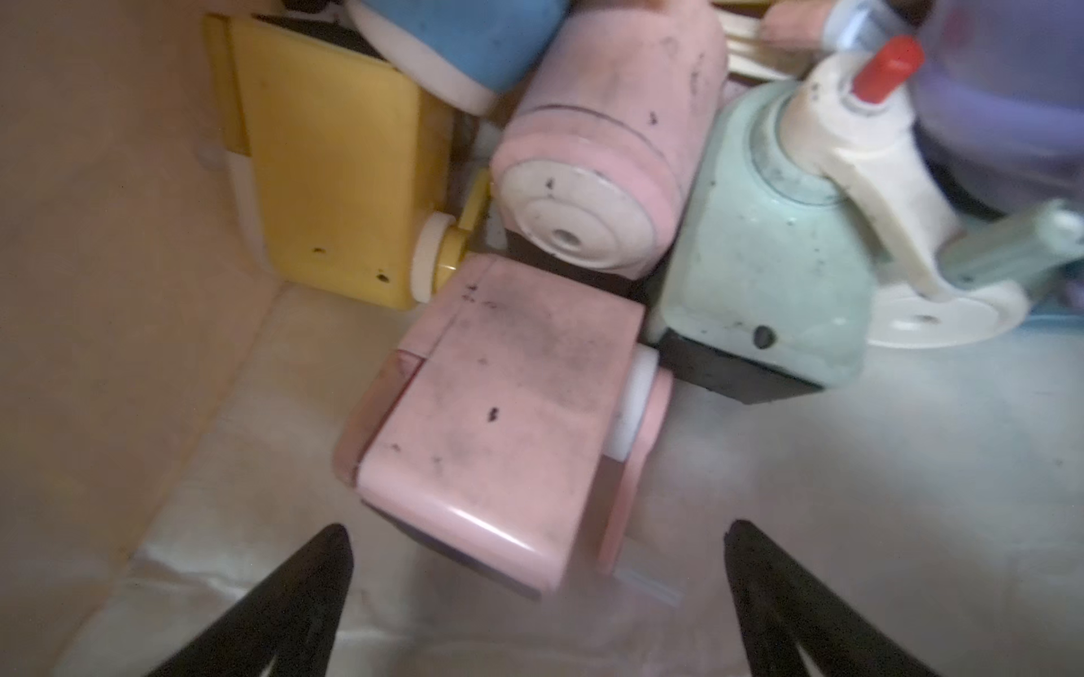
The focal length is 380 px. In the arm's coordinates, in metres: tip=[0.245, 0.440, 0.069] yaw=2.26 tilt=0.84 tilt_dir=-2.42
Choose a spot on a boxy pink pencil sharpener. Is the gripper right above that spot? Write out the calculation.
Boxy pink pencil sharpener: at (505, 422)
Spot straight below the gripper: (537, 549)
Offset right in the picture ≈ -0.008 m
Offset up in the picture ≈ 0.027 m
Picture right, in the arm's axes = (cos(yaw), sin(yaw)) = (cos(2.26), sin(2.26)) = (-0.636, 0.772)
Picture up, in the arm's axes = (-sin(yaw), cos(yaw)) = (-0.772, -0.636)
Move = offset right * picture right + offset up * picture up = -0.008 * (-0.636, 0.772) + 0.027 * (-0.772, -0.636) = (-0.016, -0.023) m
New position = tip + move = (0.245, 0.440) + (-0.016, -0.023) = (0.229, 0.417) m
Length of the move = sqrt((-0.016)^2 + (-0.023)^2) = 0.028 m
Lined up (within 0.02 m)? 0.028 >= 0.02, so no
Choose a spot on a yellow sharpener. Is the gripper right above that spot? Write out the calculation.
Yellow sharpener: at (334, 175)
Spot straight below the gripper: (537, 549)
Offset right in the picture ≈ -0.067 m
Offset up in the picture ≈ 0.102 m
Picture right, in the arm's axes = (cos(yaw), sin(yaw)) = (cos(2.26), sin(2.26)) = (-0.636, 0.772)
Picture up, in the arm's axes = (-sin(yaw), cos(yaw)) = (-0.772, -0.636)
Move = offset right * picture right + offset up * picture up = -0.067 * (-0.636, 0.772) + 0.102 * (-0.772, -0.636) = (-0.036, -0.117) m
New position = tip + move = (0.245, 0.440) + (-0.036, -0.117) = (0.209, 0.323) m
Length of the move = sqrt((-0.036)^2 + (-0.117)^2) = 0.122 m
Lined up (within 0.02 m)? 0.122 >= 0.02, so no
